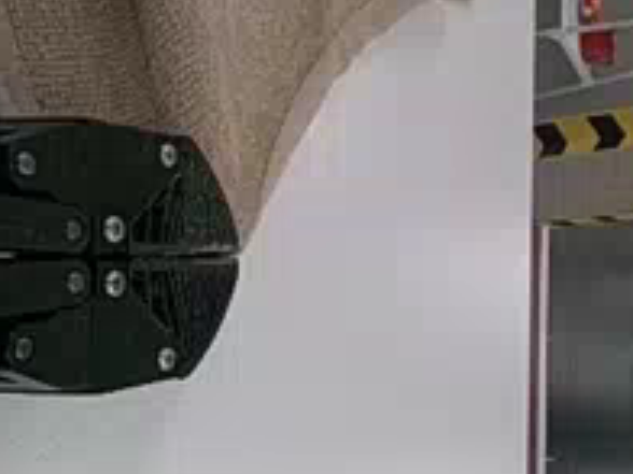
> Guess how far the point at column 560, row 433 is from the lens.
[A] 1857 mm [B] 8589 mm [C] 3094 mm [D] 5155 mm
C
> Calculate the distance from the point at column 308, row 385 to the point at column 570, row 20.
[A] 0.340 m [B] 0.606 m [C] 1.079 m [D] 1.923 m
D
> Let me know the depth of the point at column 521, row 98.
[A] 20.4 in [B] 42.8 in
A
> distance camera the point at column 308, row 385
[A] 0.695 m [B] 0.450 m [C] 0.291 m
C
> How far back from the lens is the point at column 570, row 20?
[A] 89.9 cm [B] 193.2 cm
B
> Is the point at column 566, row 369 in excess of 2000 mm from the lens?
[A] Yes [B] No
A
